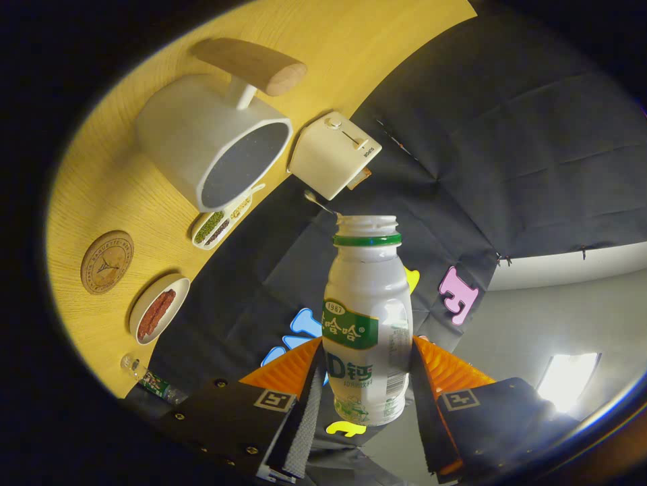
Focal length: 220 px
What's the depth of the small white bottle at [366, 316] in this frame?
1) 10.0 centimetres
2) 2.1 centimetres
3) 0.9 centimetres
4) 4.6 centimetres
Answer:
1
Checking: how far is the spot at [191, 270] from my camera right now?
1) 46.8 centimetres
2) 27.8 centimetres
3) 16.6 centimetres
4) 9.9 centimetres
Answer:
1
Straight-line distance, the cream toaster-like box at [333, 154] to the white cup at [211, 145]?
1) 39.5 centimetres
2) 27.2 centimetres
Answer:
1
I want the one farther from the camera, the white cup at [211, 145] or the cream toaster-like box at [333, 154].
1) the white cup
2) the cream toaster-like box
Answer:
2
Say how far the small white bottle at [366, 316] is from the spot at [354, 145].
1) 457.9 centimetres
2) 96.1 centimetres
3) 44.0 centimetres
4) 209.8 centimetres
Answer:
3
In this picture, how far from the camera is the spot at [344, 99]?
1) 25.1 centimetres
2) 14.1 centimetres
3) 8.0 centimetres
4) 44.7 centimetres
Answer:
4
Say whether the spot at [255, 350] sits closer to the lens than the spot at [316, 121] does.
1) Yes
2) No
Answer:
2
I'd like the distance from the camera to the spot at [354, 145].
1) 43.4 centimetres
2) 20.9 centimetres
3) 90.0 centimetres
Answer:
1
